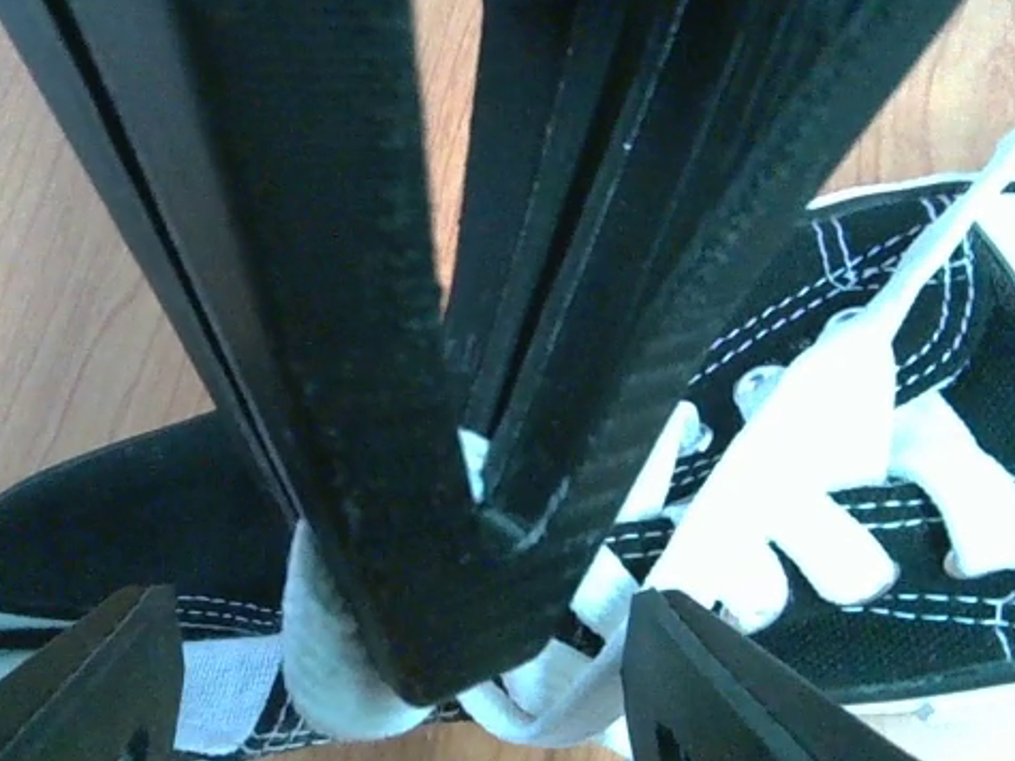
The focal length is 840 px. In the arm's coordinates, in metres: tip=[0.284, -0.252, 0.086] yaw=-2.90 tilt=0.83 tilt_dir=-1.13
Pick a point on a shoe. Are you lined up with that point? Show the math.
Shoe: at (879, 509)
Where the gripper would land if lowered vertically: (404, 643)
Error right in the picture ~ 0.061 m
Error up in the picture ~ 0.018 m
Picture right, in the arm's axes = (cos(yaw), sin(yaw)) = (cos(-2.90), sin(-2.90)) = (-0.971, -0.239)
Picture up, in the arm's axes = (-sin(yaw), cos(yaw)) = (0.239, -0.971)
Move = error right * picture right + error up * picture up = 0.061 * (-0.971, -0.239) + 0.018 * (0.239, -0.971) = (-0.055, -0.032) m
Goal = tip + move = (0.284, -0.252) + (-0.055, -0.032) = (0.229, -0.284) m
Length of the move = sqrt((-0.055)**2 + (-0.032)**2) = 0.064 m
Lined up (within 0.02 m)? 0.064 >= 0.02, so no
